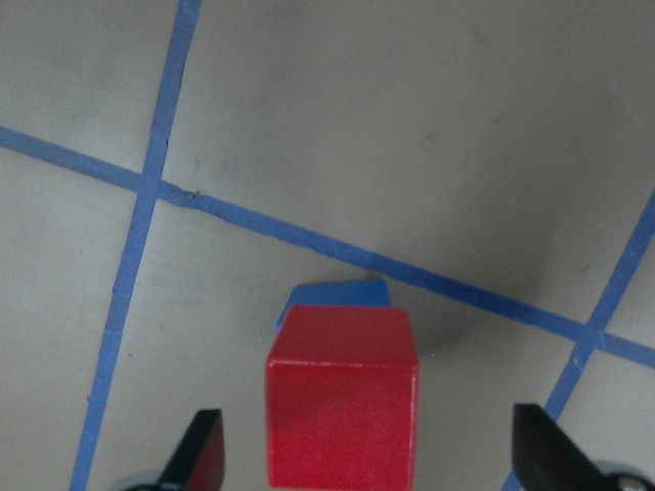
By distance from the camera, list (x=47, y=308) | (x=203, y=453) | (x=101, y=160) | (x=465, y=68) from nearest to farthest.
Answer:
1. (x=203, y=453)
2. (x=465, y=68)
3. (x=101, y=160)
4. (x=47, y=308)

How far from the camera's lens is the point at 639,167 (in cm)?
22.2

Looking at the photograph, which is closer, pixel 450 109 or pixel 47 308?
pixel 450 109

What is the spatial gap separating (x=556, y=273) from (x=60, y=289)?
259 millimetres

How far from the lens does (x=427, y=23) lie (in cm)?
21.3

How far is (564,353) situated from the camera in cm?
24.6

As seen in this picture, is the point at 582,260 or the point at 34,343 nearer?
the point at 582,260

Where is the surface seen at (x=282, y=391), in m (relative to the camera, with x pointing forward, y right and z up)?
(0.151, -0.015, -0.046)

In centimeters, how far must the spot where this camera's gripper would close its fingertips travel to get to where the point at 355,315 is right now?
3.8

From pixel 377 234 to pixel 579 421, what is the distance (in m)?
0.150

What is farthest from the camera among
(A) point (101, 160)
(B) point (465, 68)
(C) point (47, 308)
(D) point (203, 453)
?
(C) point (47, 308)

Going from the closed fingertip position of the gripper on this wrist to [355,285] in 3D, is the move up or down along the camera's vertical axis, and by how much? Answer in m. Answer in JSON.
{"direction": "up", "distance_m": 0.038}

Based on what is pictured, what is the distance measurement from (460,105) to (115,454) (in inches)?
10.72

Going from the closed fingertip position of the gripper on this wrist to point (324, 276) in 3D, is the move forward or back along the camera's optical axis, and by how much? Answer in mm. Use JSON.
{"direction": "forward", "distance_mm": 85}

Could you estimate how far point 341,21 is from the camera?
21.6 cm

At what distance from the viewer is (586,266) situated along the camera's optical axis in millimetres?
234

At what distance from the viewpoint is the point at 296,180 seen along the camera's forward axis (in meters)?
0.234

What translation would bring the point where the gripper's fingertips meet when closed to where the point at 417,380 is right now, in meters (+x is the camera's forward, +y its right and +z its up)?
(-0.013, 0.015, 0.016)

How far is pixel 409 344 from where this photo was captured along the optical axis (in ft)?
0.521

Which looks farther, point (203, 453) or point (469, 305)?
point (469, 305)

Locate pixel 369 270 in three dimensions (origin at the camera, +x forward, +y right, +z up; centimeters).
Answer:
(24.2, 2.1, -1.3)

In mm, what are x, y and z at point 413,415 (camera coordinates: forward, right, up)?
(149, 26, -53)

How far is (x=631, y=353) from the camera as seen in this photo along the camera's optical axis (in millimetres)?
244

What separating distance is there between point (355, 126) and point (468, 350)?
0.423 feet

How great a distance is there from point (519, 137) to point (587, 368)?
0.126 meters

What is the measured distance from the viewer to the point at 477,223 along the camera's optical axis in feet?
0.765
